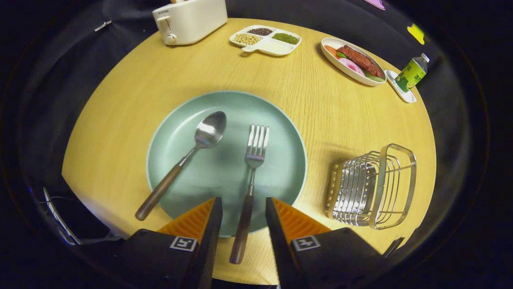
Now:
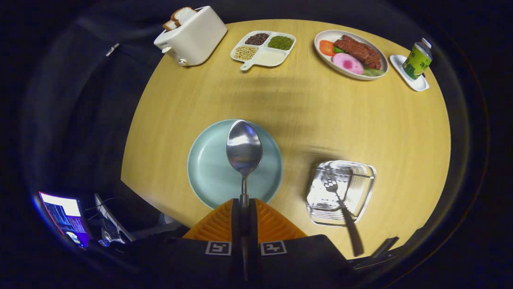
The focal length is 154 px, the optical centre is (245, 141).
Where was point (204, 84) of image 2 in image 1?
[189, 63]
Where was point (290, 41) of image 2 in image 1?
[296, 39]
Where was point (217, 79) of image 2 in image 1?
[208, 59]
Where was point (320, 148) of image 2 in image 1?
[337, 146]
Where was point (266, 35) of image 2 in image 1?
[270, 30]
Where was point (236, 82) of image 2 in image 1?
[231, 65]
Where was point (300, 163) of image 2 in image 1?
[318, 163]
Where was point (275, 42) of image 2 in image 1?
[280, 36]
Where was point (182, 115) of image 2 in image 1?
[151, 94]
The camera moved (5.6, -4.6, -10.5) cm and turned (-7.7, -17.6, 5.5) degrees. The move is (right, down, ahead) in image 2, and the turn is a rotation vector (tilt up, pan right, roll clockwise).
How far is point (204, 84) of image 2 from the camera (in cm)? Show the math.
Same point in image 1: (189, 63)
Lens distortion: too large to triangulate
Depth by eye ≈ 38.0 cm
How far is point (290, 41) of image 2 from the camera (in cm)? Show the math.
Same point in image 1: (296, 39)
Lens distortion: too large to triangulate
Depth by eye ≈ 31.1 cm
